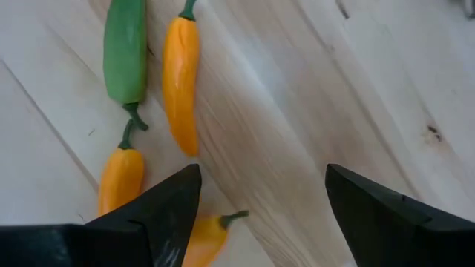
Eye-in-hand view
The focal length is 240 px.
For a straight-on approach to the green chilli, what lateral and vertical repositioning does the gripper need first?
left: 2.2 inches; up: 1.9 inches
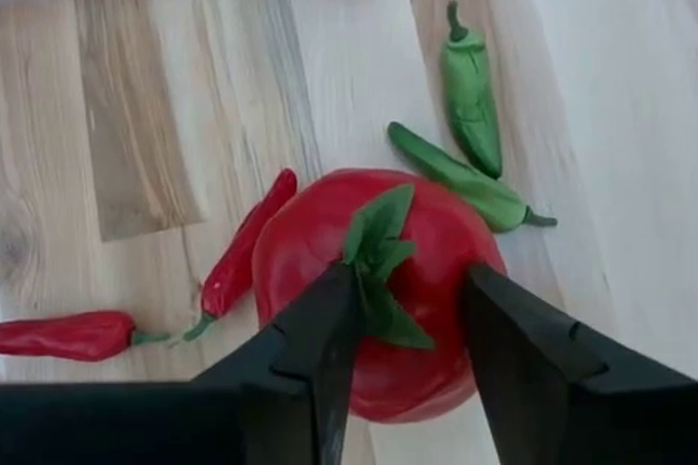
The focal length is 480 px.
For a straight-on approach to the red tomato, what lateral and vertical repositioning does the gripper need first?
right: 0.0 inches; down: 0.6 inches
